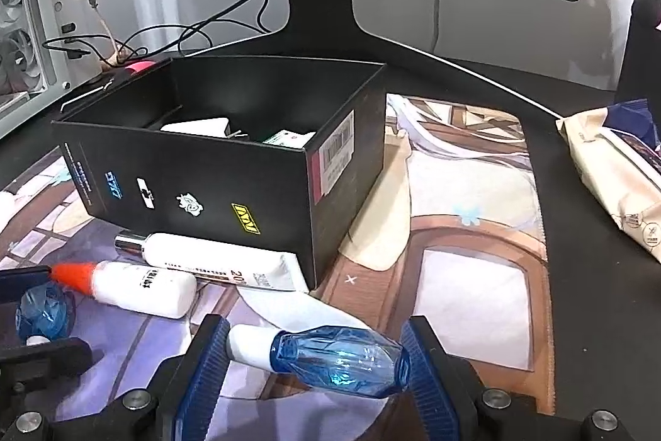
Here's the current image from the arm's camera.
Q1. How about the blue-wrapped white bottle, does it exceed 0.04 metres across? (yes/no)
A1. no

Q2. How far from the blue-wrapped white bottle at pixel <331, 358> is the black box at pixel <142, 179>? Tell me briefly.
A2. 0.136 metres

Q3. What's the depth of the black box at pixel <142, 179> in this frame? Answer in a sentence.
A3. The black box at pixel <142, 179> sits about 0.181 metres away.

